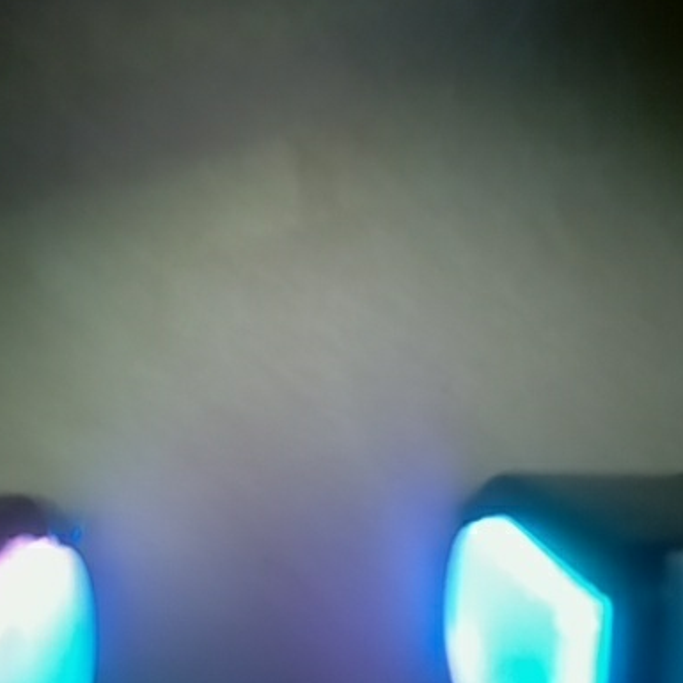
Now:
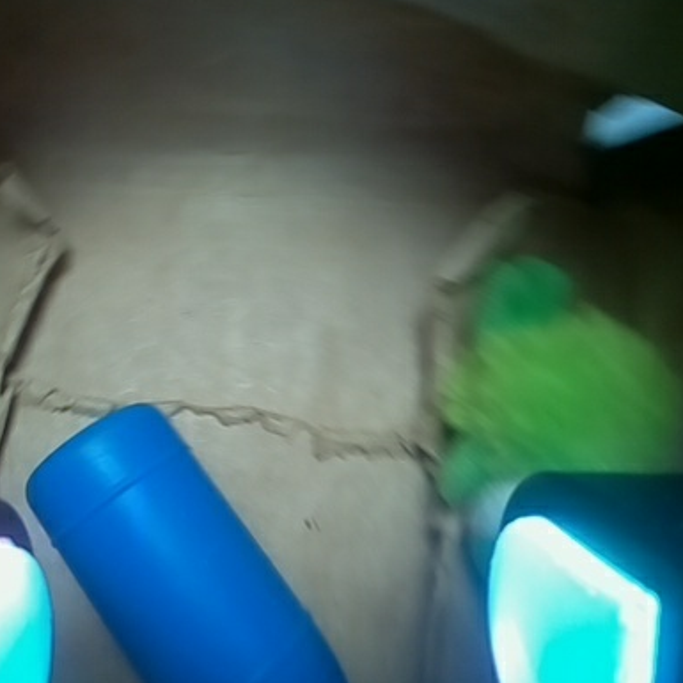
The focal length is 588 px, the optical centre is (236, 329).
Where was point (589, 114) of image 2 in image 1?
out of view
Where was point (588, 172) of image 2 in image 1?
out of view
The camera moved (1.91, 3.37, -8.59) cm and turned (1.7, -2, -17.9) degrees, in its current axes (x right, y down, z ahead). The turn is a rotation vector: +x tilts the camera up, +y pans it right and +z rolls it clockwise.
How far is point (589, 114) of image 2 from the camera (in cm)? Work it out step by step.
In image 1: out of view, so can't triangulate
Depth ≈ 14.6 cm
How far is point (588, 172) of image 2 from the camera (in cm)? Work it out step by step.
In image 1: out of view, so can't triangulate
Depth ≈ 15.0 cm
